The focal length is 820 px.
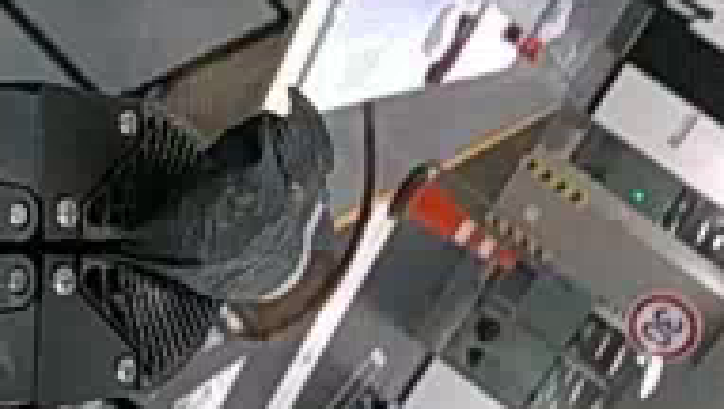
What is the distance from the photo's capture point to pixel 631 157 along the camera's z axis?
9210 millimetres

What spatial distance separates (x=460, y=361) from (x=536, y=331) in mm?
1180

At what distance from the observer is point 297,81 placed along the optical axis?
3.840 feet

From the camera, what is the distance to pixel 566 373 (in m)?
10.16

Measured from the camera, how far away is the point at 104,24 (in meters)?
1.98

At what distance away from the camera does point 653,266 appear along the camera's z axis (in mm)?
7412

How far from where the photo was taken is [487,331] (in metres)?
10.51

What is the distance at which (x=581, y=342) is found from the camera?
32.730 feet

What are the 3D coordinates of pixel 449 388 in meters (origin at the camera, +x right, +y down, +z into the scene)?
(1.177, 2.444, 10.726)

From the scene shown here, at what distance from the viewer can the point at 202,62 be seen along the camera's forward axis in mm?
1542

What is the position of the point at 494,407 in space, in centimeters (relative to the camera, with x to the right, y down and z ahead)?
(178.4, 271.3, 1070.0)

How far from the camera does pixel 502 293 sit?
10280mm

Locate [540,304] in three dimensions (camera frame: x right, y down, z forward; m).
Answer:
(2.257, 1.269, 10.092)
